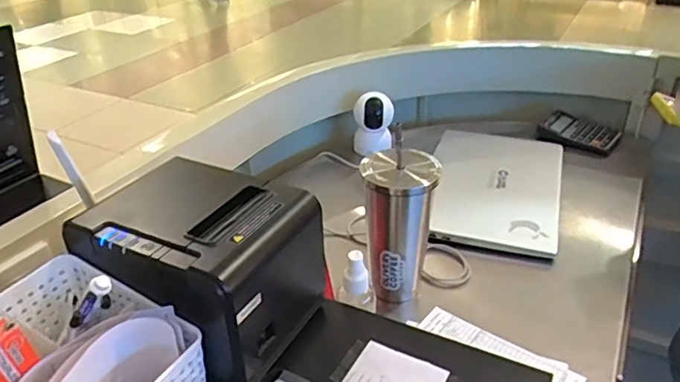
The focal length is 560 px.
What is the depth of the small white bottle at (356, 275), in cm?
57.2
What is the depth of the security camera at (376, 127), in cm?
102.2
